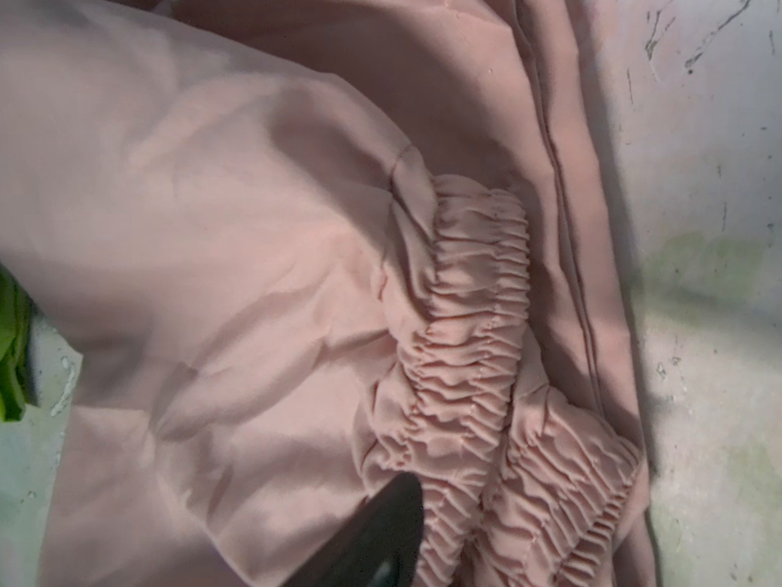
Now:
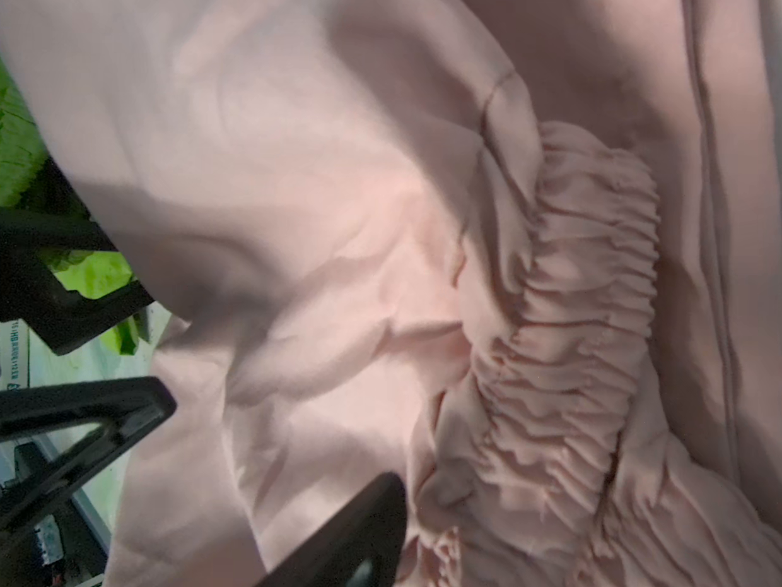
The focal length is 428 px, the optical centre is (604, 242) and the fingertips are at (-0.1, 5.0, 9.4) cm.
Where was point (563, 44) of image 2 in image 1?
[454, 114]
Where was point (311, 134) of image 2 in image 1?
[258, 203]
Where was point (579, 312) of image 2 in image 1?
[474, 306]
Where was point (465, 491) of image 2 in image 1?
[400, 453]
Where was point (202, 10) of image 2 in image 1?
[159, 119]
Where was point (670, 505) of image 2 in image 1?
[551, 432]
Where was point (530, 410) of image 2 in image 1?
[445, 382]
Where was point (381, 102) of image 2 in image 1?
[315, 178]
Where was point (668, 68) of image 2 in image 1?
[527, 133]
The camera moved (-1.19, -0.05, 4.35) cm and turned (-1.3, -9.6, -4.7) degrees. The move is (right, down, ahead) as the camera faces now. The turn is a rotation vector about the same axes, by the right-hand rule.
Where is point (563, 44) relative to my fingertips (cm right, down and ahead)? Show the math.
In image 1: (454, 114)
Lens distortion: small
Corrected for the turn = (454, 114) rotated by (1.3, 9.6, 4.7) degrees = (541, 100)
Shift in y = 100 - 44 = 56 px
Pixels from centre = 100 - 242 = -142 px
Depth = (focal length × move down - pixels from centre × move ahead) / shift = (428 × (-0.05) - (-142) × 4.35) / 56 = (-21.4 - (-617.7)) / 56 = 596.3 / 56 = 10.6 cm
Right of the camera ≈ -1.0 cm
Down from the camera ≈ -4.6 cm
Offset = (right, down, depth) - fingertips = (-1.0, -4.6, 10.6) - (-0.1, 5.0, 9.4) = (-0.9, -9.6, 1.2) cm
Between the fingers? no
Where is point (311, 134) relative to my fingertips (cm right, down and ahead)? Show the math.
In image 1: (258, 203)
Lens distortion: small
Corrected for the turn = (258, 203) rotated by (1.3, 9.6, 4.7) degrees = (367, 175)
Shift in x = 367 - 311 = 56 px
Pixels from centre = 367 - 604 = -237 px
Depth = (focal length × move right - pixels from centre × move ahead) / shift = (428 × (-1.19) - (-237) × 4.35) / 56 = (-509.32 - (-1030.95)) / 56 = 521.63 / 56 = 9.3 cm
Right of the camera ≈ -6.4 cm
Down from the camera ≈ -2.2 cm
Offset = (right, down, depth) - fingertips = (-6.4, -2.2, 9.3) - (-0.1, 5.0, 9.4) = (-6.3, -7.2, -0.1) cm
Between the fingers? no
